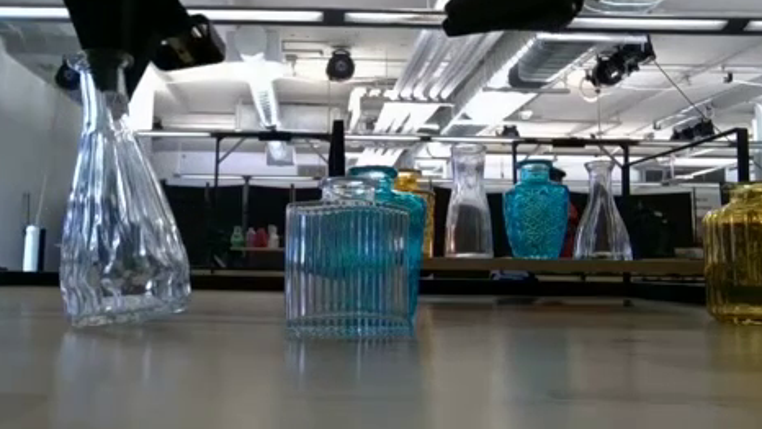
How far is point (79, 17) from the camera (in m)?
0.31
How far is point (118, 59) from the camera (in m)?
0.30
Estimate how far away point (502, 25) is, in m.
0.35
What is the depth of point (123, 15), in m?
0.30
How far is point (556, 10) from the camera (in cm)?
34.0
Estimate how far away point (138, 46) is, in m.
0.32
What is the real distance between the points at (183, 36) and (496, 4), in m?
0.22
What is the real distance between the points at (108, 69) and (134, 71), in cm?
1.7
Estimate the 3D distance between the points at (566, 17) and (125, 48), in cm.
29.6
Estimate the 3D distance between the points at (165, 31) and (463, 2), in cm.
18.4
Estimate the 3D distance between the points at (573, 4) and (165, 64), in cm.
30.1
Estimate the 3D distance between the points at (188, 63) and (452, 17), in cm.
19.8
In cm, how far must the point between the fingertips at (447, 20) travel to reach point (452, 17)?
1.6
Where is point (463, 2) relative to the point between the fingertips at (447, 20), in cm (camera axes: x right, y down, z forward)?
0.5, -0.3, -2.0
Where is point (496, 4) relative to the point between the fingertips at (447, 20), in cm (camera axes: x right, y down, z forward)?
2.1, 0.0, -2.7
